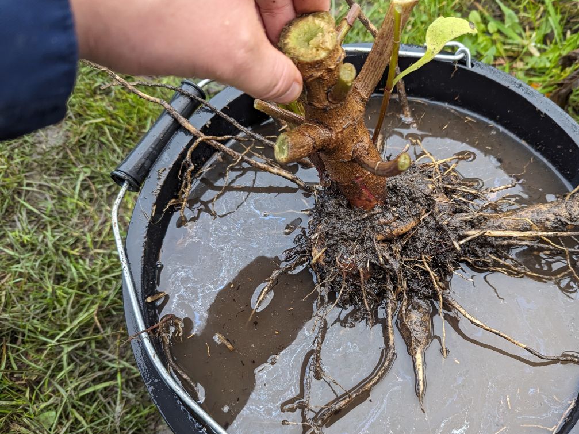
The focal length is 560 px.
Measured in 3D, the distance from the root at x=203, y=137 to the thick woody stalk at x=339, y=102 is 12cm.
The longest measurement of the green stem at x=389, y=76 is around 7cm.
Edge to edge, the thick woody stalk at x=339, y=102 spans 3cm.
